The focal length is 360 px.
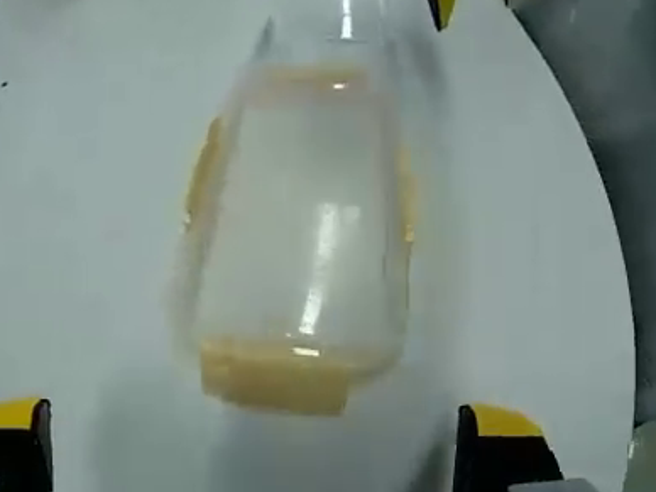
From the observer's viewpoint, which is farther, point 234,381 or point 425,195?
point 425,195

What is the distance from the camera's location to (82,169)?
0.20 metres

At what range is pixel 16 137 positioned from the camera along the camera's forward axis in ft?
0.70

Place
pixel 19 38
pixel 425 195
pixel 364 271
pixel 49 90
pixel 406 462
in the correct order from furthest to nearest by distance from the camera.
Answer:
pixel 19 38, pixel 49 90, pixel 425 195, pixel 364 271, pixel 406 462

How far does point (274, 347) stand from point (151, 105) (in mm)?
193

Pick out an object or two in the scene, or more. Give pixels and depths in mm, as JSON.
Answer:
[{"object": "yellow latch", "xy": [276, 377], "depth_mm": 146}]

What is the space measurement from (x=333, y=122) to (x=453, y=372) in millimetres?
158

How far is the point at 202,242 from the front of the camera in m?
0.17

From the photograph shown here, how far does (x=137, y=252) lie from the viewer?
0.558ft

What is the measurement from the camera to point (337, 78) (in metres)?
0.24

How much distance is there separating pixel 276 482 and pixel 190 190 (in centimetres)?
15.7

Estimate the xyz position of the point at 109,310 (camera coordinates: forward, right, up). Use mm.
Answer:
(155, -109, -34)

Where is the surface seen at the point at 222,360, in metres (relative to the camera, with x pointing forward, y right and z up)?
(0.147, -0.045, -0.051)

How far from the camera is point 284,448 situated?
5.25 inches

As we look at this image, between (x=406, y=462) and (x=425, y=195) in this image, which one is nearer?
(x=406, y=462)

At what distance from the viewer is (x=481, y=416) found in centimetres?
9.4

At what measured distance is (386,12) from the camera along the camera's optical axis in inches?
11.48

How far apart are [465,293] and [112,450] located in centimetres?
18.5
